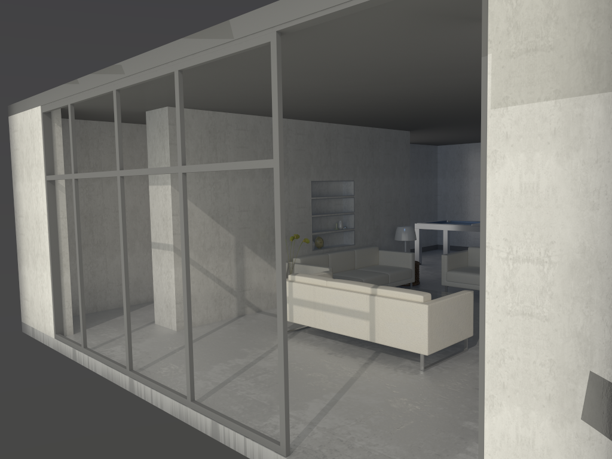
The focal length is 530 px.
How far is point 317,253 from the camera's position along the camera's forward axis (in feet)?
24.8

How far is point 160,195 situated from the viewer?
237 inches

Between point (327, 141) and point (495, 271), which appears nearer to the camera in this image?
point (495, 271)

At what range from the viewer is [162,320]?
20.3ft

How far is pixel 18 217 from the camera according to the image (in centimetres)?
636

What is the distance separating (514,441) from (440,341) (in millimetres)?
2523

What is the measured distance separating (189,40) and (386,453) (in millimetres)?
2924

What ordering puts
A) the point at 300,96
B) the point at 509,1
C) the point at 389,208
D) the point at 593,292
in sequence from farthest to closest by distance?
the point at 389,208
the point at 300,96
the point at 509,1
the point at 593,292

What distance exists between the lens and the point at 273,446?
3233 millimetres

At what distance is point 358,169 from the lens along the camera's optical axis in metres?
8.13

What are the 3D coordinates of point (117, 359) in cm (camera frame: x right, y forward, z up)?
(-179, 503, -123)

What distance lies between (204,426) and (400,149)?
6247mm

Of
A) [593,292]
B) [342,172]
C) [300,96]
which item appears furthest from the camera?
[342,172]

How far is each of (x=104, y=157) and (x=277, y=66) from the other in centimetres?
473

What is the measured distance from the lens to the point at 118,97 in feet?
14.4

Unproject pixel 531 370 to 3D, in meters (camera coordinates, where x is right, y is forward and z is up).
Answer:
(0.88, 2.06, -0.55)

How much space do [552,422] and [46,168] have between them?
534 centimetres

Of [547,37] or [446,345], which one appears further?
[446,345]

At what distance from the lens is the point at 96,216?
6948mm

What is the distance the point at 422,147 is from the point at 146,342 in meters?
8.55

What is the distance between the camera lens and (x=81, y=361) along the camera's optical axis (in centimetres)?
528

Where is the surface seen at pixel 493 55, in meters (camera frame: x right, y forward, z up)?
(0.74, 2.07, 0.68)

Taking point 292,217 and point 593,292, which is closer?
point 593,292
